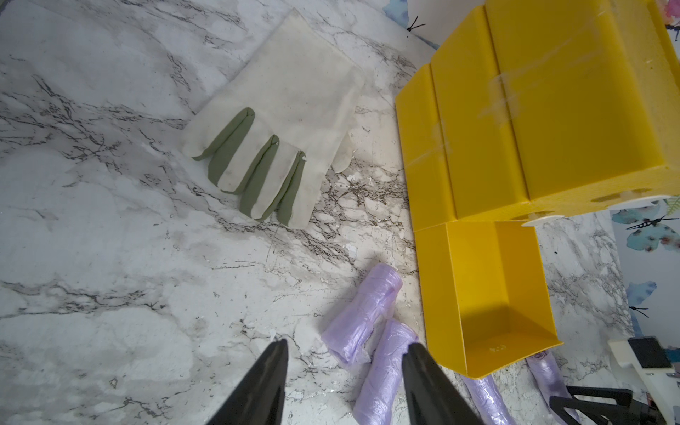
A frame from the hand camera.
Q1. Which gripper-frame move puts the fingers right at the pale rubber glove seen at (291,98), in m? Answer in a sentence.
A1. To touch the pale rubber glove seen at (291,98), the robot must shift its gripper 0.064 metres left, 0.078 metres up and 0.263 metres forward.

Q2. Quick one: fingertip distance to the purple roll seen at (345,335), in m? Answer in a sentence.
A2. Right now, the purple roll seen at (345,335) is 0.152 metres from the gripper tips.

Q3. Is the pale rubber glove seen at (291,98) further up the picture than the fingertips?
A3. Yes.

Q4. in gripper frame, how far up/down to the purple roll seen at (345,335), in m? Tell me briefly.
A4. It's 0.116 metres down in the gripper's frame.

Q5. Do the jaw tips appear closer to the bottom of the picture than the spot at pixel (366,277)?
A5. Yes.

